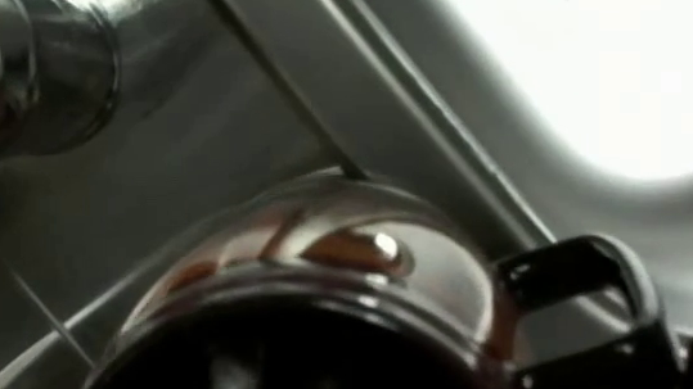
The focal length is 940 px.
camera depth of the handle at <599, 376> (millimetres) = 177
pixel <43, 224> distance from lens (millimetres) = 387
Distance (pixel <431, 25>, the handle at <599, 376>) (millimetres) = 240
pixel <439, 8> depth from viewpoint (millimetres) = 393
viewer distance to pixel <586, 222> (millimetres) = 399
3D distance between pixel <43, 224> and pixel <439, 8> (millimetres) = 185
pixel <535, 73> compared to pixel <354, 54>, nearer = pixel <354, 54>
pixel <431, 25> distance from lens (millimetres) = 394
